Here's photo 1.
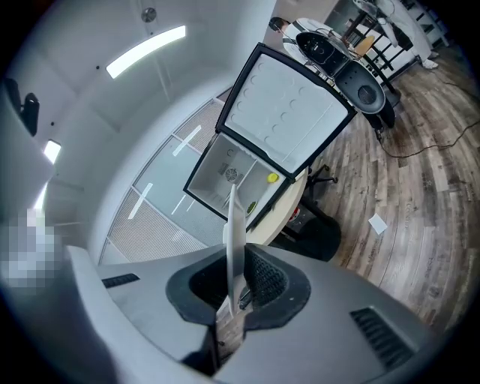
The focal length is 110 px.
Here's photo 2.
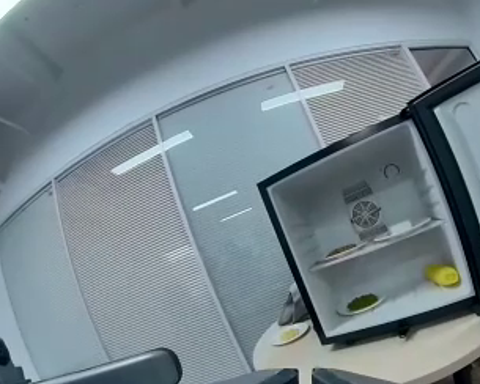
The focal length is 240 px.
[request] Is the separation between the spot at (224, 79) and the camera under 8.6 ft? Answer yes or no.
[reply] Yes
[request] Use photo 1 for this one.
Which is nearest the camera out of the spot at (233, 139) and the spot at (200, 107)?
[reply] spot at (233, 139)
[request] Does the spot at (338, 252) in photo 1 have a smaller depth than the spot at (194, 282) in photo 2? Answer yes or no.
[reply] Yes
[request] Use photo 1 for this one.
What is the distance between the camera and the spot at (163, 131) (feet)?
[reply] 6
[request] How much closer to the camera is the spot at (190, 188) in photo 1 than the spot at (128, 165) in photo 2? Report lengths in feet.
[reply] 4
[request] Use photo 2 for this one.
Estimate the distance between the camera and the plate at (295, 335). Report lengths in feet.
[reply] 2
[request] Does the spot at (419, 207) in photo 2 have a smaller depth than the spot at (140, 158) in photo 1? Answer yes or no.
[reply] Yes
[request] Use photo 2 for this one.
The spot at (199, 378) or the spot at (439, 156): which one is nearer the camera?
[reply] spot at (439, 156)
